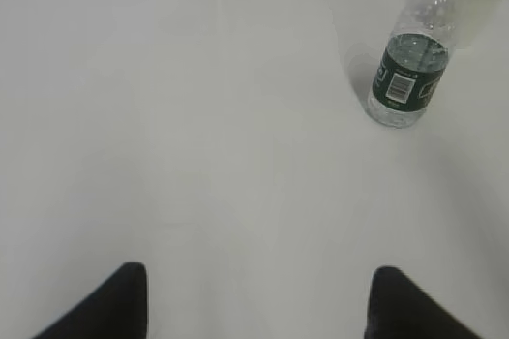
To point right at the bottle located at (x=423, y=37), I need to shift 0.141m to the right and 0.024m up.
Depth-wise, along the approach, the bottle located at (x=423, y=37) lies in front of the fingers by 0.324m.
